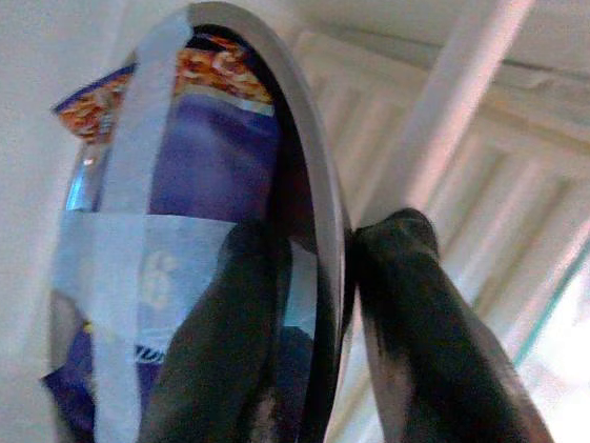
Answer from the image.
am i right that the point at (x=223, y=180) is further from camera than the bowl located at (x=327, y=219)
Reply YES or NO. YES.
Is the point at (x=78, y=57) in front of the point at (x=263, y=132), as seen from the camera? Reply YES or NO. NO.
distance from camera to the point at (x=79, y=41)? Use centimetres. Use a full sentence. The distance from the camera to the point at (x=79, y=41) is 24.7 cm.
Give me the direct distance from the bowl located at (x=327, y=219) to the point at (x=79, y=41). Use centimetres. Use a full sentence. The bowl located at (x=327, y=219) and the point at (x=79, y=41) are 23.8 cm apart.
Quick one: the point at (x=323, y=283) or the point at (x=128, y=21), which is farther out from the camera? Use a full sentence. Out of the point at (x=128, y=21) and the point at (x=323, y=283), the one further from the camera is the point at (x=128, y=21).
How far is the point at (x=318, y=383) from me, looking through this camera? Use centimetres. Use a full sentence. The distance from the camera to the point at (x=318, y=383) is 8.0 cm.
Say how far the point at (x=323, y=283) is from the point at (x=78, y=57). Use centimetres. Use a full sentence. The straight-line distance between the point at (x=323, y=283) and the point at (x=78, y=57) is 24.4 cm.
